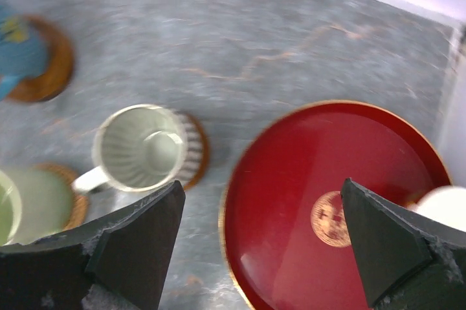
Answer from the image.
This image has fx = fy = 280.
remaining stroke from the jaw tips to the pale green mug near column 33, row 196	5.6 cm
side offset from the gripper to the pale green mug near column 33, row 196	22.1 cm left
